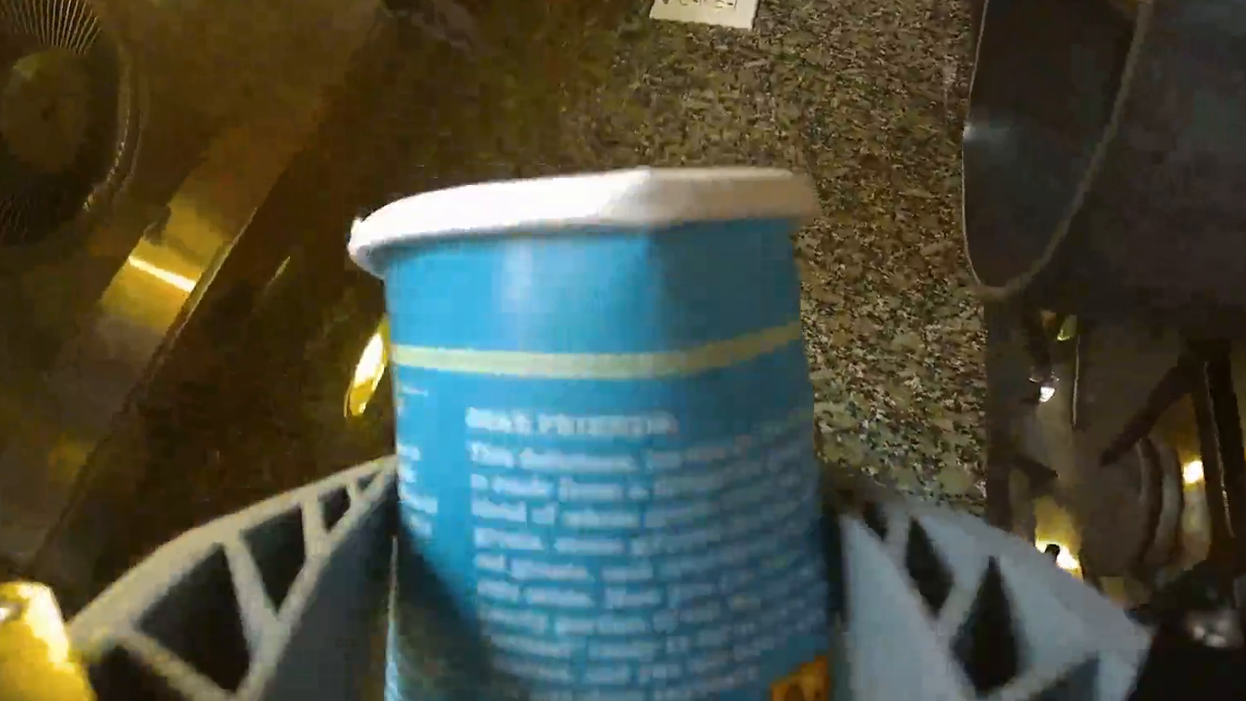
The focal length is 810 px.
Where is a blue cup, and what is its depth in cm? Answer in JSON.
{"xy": [616, 672], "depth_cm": 8.5}
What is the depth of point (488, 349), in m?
0.089
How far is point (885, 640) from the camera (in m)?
0.086
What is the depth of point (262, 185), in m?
0.668
